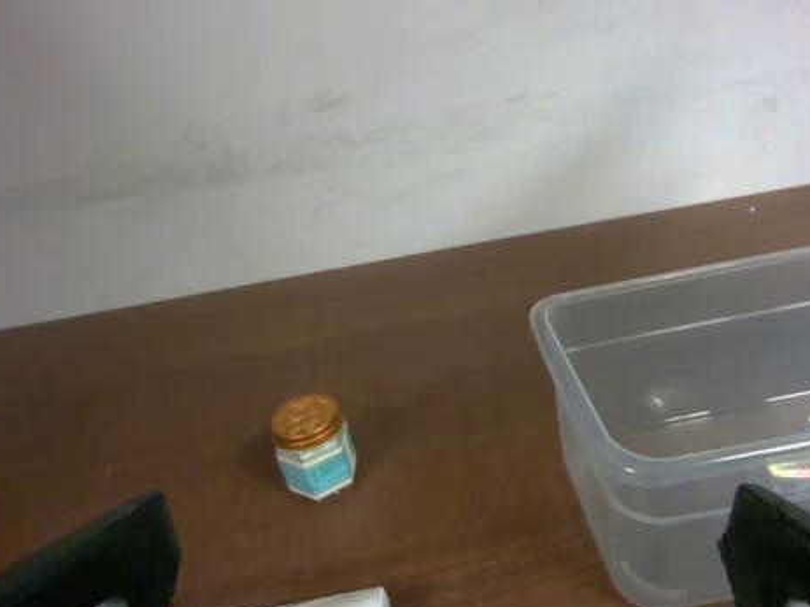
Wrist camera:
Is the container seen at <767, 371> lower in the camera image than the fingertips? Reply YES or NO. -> NO
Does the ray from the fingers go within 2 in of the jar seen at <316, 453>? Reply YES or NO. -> NO
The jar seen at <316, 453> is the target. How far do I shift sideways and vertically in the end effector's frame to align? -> Left by 3.0 in / down by 5.3 in
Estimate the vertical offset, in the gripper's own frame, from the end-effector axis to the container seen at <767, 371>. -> Down by 4.2 in
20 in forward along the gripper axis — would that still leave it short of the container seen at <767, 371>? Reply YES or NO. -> NO
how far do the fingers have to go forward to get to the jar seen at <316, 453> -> Approximately 7.0 in
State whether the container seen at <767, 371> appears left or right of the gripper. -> Right
